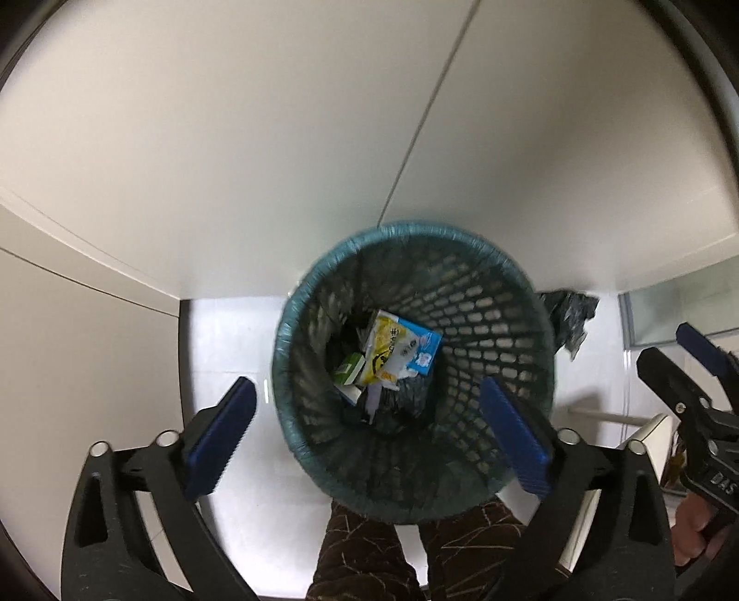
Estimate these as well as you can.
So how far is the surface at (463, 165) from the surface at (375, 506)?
It's about 282 millimetres.
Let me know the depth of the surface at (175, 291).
Maybe 521 millimetres.
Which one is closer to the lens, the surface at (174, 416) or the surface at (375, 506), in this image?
The surface at (375, 506).
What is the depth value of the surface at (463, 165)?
Roughly 198 millimetres from the viewpoint.
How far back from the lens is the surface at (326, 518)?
644 millimetres, roughly.
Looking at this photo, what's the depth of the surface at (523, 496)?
The surface at (523, 496) sits about 708 millimetres away.
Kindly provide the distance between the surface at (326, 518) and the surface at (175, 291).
I'd say 724 millimetres.
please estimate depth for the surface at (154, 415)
That's 436 millimetres.
